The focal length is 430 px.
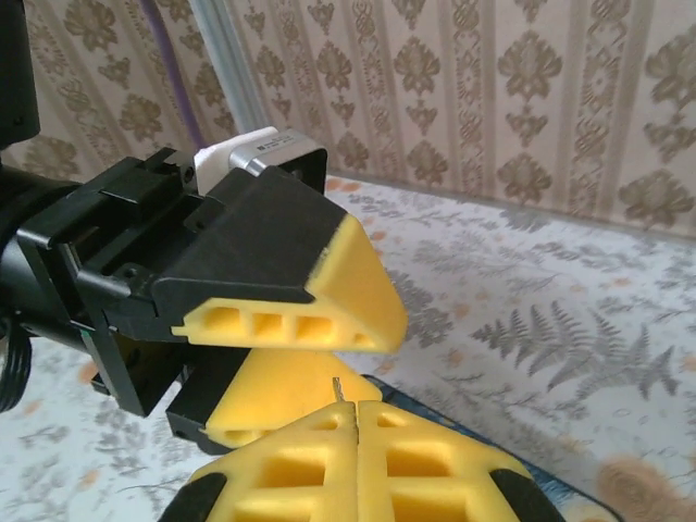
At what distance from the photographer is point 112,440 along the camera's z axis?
388 millimetres

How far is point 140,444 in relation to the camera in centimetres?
37.8

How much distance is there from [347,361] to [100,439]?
24.1 centimetres

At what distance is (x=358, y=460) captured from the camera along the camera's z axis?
67 mm

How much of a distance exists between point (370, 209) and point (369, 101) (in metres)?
0.162

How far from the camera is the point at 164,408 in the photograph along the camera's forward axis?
40.3 centimetres

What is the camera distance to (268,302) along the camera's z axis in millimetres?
105

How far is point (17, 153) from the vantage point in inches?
21.81

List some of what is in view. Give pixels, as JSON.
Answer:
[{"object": "key", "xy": [337, 388]}]

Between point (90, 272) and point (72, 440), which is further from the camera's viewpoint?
point (72, 440)

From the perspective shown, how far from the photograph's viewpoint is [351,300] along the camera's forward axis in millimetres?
112

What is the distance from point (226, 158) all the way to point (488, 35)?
1.307ft

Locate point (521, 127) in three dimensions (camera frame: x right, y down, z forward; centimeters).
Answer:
(20.1, -15.7, 49.8)

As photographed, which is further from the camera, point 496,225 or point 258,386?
point 496,225

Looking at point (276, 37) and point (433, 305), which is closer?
point (433, 305)

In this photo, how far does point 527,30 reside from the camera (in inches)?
17.11

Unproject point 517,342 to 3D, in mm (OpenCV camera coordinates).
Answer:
(148, 73, 377)

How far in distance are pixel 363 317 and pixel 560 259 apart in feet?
1.302
